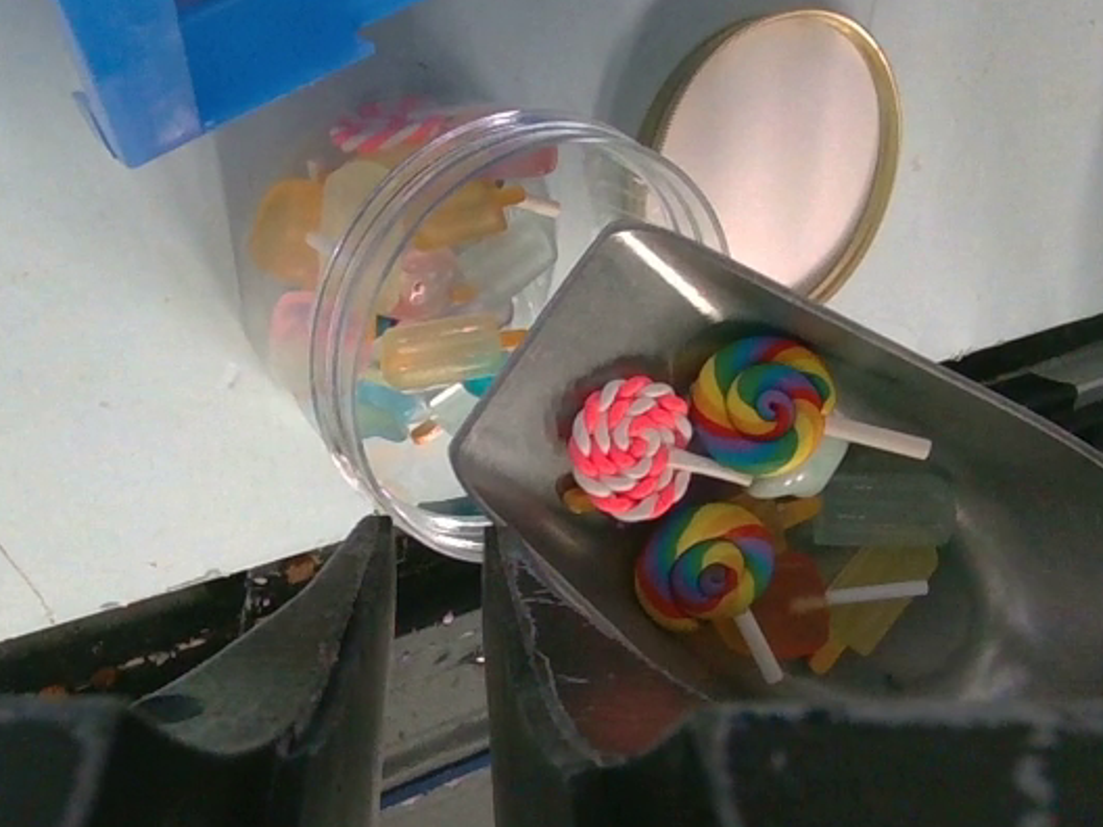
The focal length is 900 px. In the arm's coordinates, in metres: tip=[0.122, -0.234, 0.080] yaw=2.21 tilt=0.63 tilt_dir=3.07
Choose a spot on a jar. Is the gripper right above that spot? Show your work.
Jar: pixel (341, 333)
Where the gripper would land: (299, 397)
Gap right in the picture: about -0.005 m (measured in the arm's xy plane; from this camera angle, the point appears right of the landing spot)
Gap up in the picture: about 0.030 m
Picture right, in the arm's axes = (cos(yaw), sin(yaw)) = (cos(2.21), sin(2.21)) = (-0.597, 0.803)
Picture up, in the arm's axes = (-sin(yaw), cos(yaw)) = (-0.803, -0.597)
Move = gap right * picture right + gap up * picture up = -0.005 * (-0.597, 0.803) + 0.030 * (-0.803, -0.597) = (-0.021, -0.022) m
Target = tip + move = (0.122, -0.234) + (-0.021, -0.022) = (0.101, -0.256) m
Length of the move = sqrt((-0.021)^2 + (-0.022)^2) = 0.030 m
Lined up (within 0.02 m)? 0.030 >= 0.02, so no
